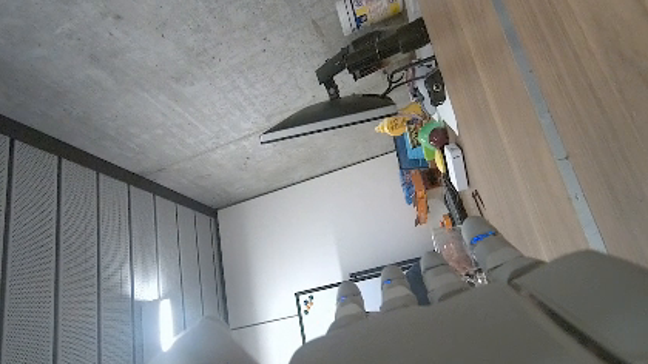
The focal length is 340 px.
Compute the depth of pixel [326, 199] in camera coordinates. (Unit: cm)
251.8
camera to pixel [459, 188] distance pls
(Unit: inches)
33.3
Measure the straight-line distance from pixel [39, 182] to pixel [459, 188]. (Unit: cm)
164.9
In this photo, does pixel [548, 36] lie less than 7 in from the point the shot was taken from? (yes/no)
No
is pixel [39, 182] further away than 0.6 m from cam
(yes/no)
Yes
